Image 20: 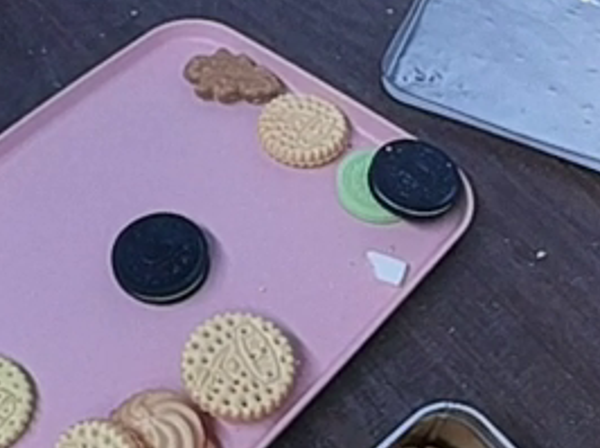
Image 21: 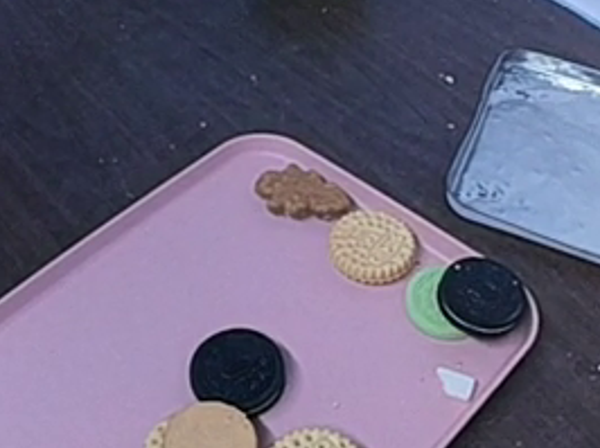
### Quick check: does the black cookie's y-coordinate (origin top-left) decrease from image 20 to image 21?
no

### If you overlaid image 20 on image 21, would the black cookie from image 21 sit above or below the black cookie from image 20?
below

